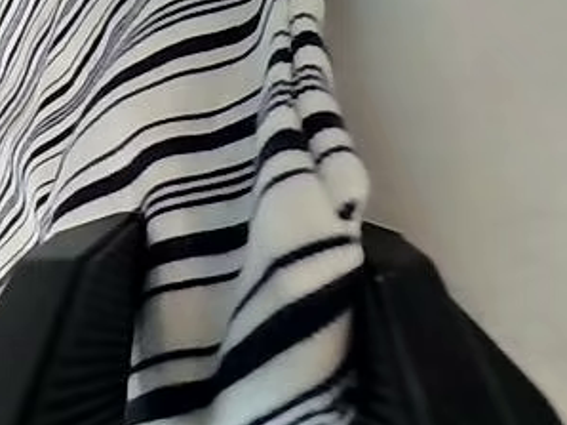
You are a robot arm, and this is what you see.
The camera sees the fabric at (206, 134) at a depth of 0.11 metres.
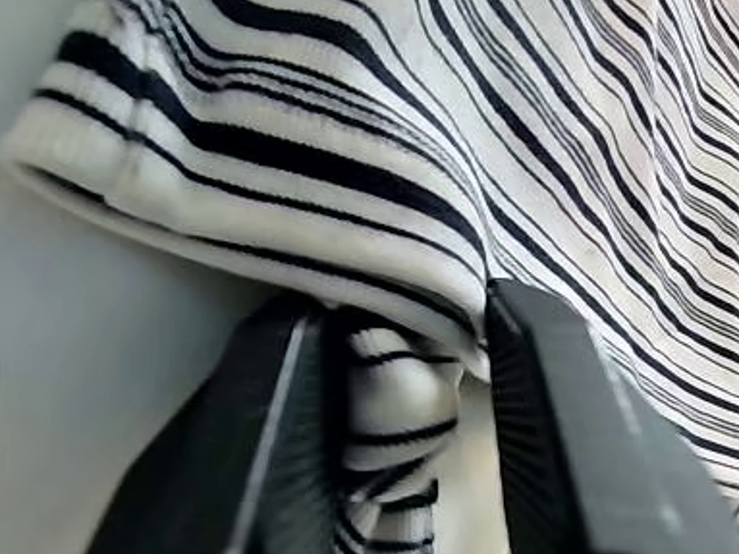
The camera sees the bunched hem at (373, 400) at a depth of 0.08 metres.
